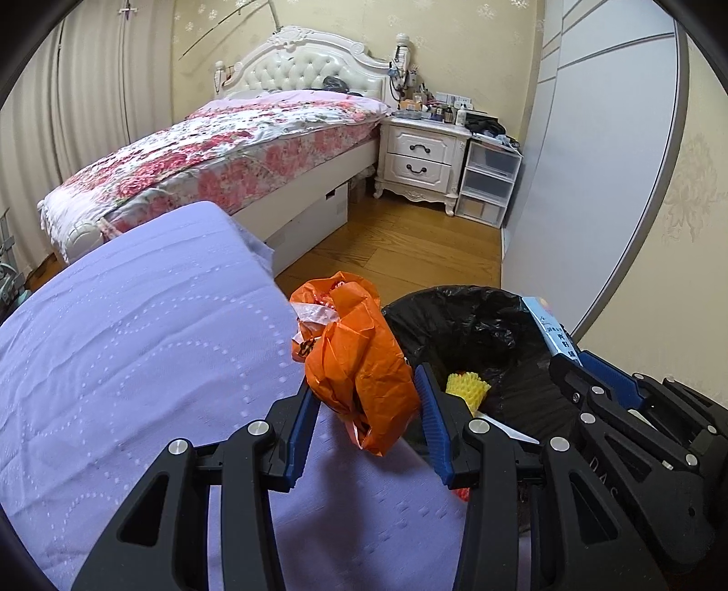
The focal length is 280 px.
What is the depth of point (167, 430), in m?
0.111
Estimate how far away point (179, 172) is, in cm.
50.8
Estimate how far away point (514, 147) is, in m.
1.286
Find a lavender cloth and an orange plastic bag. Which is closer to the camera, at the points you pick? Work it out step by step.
Lavender cloth: at (160, 337), depth ~ 15.4 cm
Orange plastic bag: at (357, 370), depth ~ 9.6 cm
Comparison: 9.6 < 15.4
Answer: orange plastic bag
